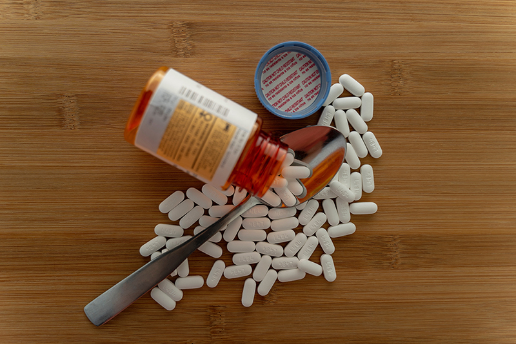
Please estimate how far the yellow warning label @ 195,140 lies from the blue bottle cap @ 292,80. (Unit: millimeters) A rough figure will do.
Just about 77 millimetres.
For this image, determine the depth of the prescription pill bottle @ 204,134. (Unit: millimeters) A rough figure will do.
About 173 millimetres from the camera.
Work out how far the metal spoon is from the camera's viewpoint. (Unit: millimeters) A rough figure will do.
It's about 218 millimetres away.
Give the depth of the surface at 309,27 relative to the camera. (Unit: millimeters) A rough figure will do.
It's about 224 millimetres away.
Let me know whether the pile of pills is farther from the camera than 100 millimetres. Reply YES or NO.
YES
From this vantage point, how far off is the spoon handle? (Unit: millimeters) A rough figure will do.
I'd say 218 millimetres.
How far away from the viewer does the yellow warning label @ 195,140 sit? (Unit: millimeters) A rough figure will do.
It's 174 millimetres away.
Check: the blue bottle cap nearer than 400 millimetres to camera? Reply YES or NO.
YES
